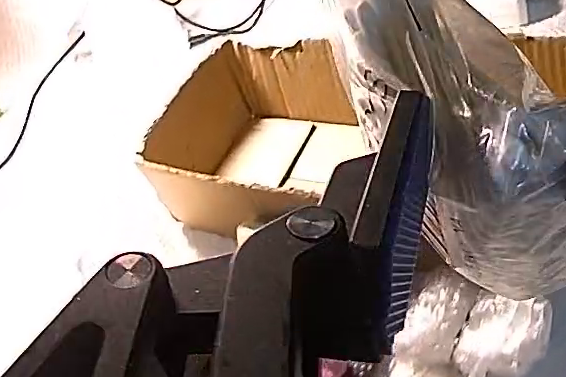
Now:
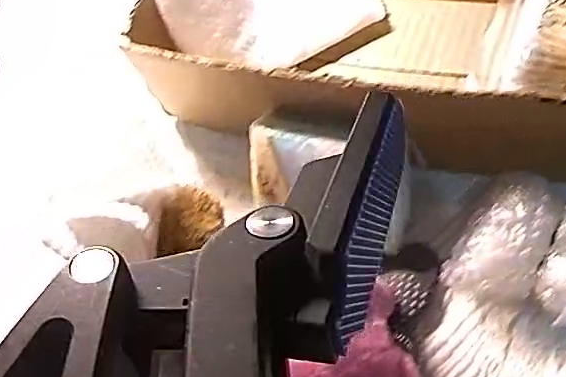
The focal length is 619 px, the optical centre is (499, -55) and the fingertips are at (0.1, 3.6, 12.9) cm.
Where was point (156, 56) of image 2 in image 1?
[165, 172]
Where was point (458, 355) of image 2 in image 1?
out of view
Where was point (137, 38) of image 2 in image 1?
[149, 157]
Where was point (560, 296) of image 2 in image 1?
[470, 360]
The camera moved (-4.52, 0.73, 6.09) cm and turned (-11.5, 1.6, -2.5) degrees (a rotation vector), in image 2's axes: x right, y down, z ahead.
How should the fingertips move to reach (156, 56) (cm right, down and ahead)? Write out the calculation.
Same point in image 1: (165, 172)
Lens distortion: too large to triangulate
Estimated depth ≈ 23.3 cm
Right of the camera ≈ -14.7 cm
Down from the camera ≈ 4.8 cm
From the fingertips = (right, down, depth) − fingertips = (-14.7, 4.8, 23.3) − (0.1, 3.6, 12.9) = (-14.8, 1.2, 10.4) cm
Is that point where the fingertips would close? no
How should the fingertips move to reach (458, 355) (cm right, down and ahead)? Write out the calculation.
Same point in image 1: out of view, so can't triangulate
Estimated depth ≈ 18.9 cm
Right of the camera ≈ -1.5 cm
Down from the camera ≈ 14.9 cm
From the fingertips = (right, down, depth) − fingertips = (-1.5, 14.9, 18.9) − (0.1, 3.6, 12.9) = (-1.6, 11.3, 6.0) cm
Is that point where the fingertips would close? no
